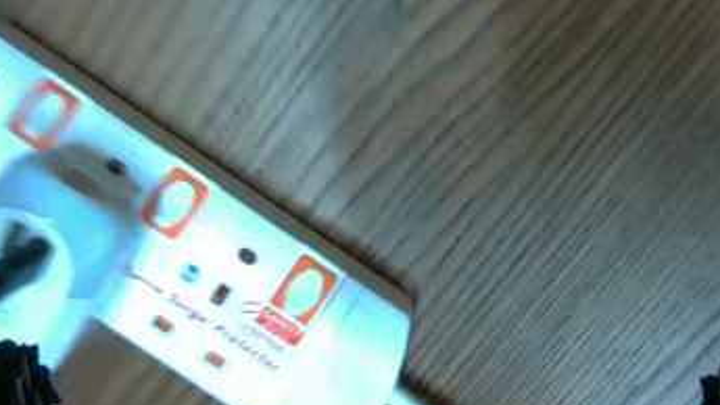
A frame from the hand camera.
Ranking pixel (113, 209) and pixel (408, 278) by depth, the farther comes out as pixel (408, 278).
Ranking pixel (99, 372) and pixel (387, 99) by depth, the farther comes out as pixel (99, 372).
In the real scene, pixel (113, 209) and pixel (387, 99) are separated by 10 centimetres, point to point.
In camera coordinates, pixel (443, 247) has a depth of 26 centimetres.
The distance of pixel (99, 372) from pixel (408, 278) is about 13 centimetres.
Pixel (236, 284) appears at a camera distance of 24 centimetres.
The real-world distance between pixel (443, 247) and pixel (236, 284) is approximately 8 centimetres.
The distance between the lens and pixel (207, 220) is 24 centimetres.
